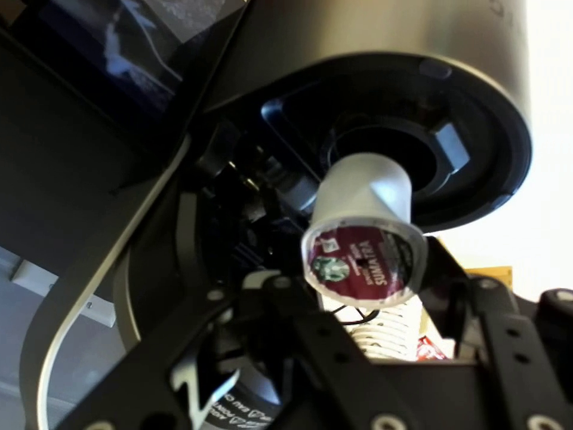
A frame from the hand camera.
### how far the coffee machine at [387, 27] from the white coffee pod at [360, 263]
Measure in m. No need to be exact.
0.09 m

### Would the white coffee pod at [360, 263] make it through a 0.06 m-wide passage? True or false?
true

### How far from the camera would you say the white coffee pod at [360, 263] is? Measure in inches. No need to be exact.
6 in

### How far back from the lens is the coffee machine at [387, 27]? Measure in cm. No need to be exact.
15 cm

